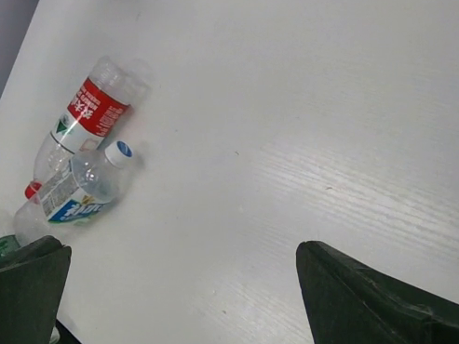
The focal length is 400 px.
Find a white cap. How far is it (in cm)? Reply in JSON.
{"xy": [117, 152], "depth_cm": 47.9}
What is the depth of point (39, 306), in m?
0.122
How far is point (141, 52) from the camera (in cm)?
54.7
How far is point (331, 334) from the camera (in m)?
0.114
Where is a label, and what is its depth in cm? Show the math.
Pixel: (87, 119)
Opposite edges: (67, 149), (106, 94)
Span in pixels = √((106 - 67)² + (149 - 94)²) = 67 px
True span ≈ 8.7 cm
Depth = focal length × true span / span in pixels = 400 × 8.7 / 67 = 51.9 cm
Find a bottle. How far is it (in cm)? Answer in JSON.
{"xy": [113, 86], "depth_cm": 50.1}
